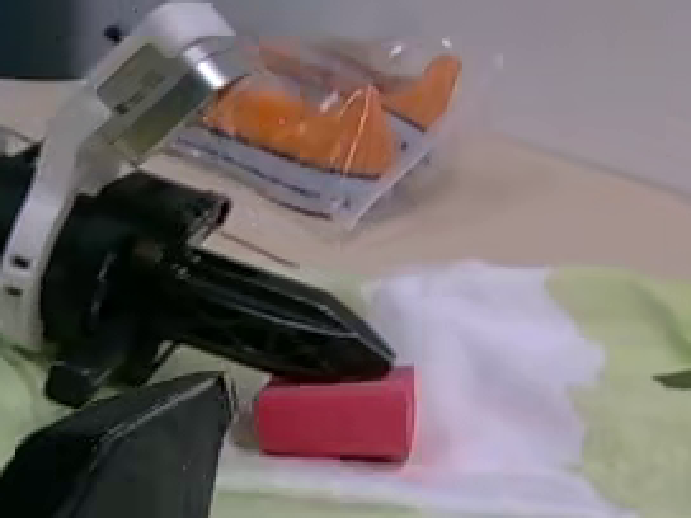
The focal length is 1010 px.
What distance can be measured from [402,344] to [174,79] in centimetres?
15.1

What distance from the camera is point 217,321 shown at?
1.051ft

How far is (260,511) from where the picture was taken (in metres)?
0.281

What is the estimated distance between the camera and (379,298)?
413 mm

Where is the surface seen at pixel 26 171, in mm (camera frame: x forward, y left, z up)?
(321, 95, 26)

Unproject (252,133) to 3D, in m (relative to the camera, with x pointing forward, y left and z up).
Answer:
(0.625, 0.054, 0.075)

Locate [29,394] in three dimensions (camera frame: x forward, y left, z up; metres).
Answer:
(0.320, 0.095, -0.042)

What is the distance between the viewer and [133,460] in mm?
80

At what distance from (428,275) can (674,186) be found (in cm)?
42.8

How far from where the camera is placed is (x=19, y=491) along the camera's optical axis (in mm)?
73

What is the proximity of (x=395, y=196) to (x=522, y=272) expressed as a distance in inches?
10.86

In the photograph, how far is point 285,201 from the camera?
0.618 meters

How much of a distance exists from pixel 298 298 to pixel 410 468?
6.5cm

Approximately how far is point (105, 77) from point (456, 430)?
0.517 feet

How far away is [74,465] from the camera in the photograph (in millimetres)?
75

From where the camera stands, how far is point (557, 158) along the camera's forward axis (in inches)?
33.80

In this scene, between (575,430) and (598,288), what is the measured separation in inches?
4.07

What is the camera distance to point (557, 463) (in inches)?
12.88
